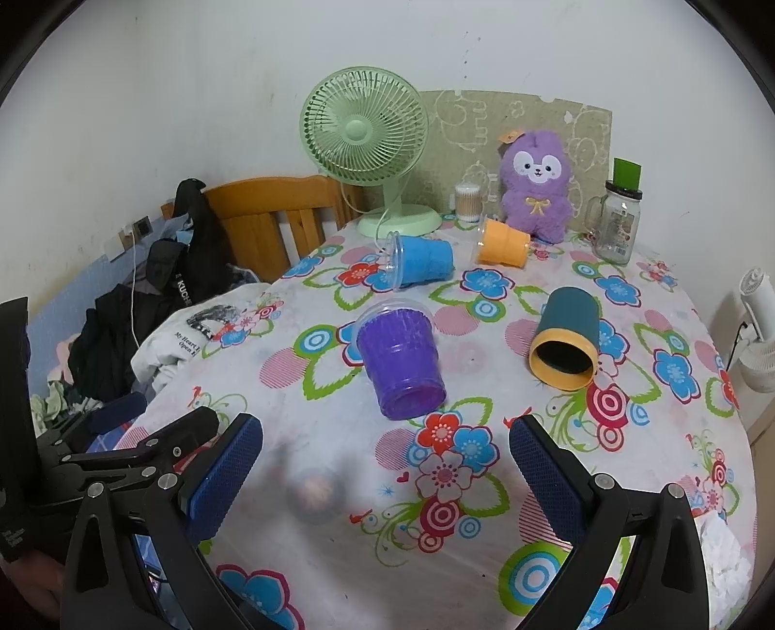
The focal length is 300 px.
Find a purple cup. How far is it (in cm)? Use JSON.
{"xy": [402, 361], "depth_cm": 22.4}
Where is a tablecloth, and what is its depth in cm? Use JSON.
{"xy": [485, 533], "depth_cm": 16.1}
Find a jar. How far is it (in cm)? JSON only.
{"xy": [618, 221], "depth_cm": 36.2}
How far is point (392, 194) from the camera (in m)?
0.548
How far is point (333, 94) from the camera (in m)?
0.363
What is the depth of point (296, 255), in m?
0.898
